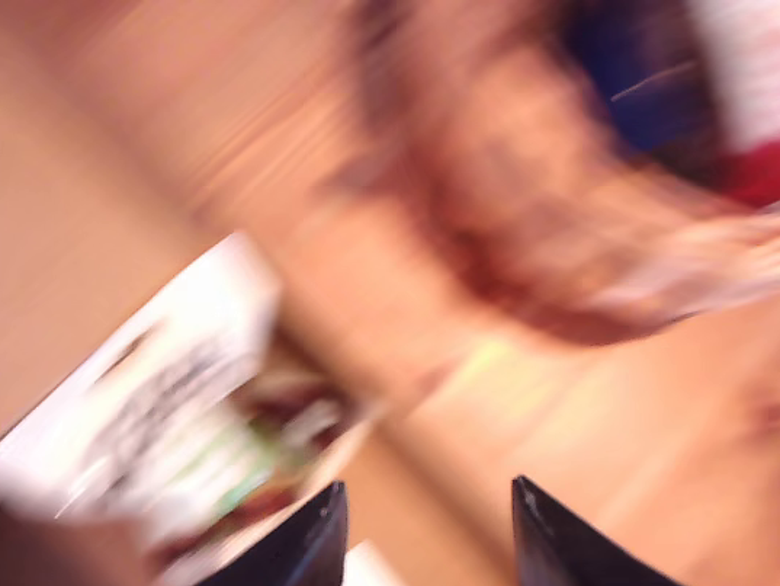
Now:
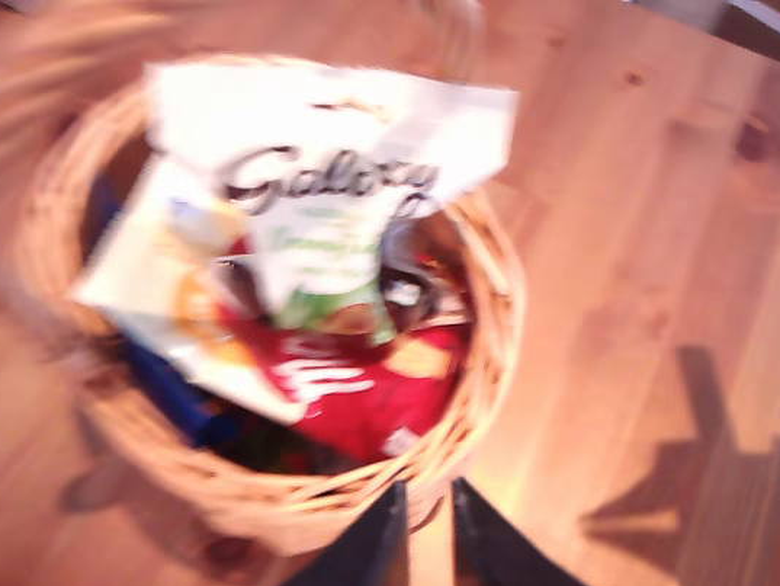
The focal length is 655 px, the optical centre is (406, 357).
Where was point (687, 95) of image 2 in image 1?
out of view
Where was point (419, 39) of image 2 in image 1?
out of view
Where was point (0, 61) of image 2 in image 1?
out of view
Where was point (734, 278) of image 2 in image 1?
out of view
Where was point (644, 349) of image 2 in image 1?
out of view
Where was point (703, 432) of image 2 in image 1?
out of view
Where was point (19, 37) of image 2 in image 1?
out of view
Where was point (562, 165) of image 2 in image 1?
out of view
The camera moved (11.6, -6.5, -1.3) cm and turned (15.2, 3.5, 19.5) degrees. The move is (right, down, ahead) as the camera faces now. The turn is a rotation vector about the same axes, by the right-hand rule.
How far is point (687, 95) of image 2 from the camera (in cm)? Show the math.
In image 1: out of view, so can't triangulate
Depth by eye ≈ 46.5 cm
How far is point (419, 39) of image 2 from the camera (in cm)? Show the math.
In image 1: out of view, so can't triangulate
Depth by eye ≈ 47.1 cm
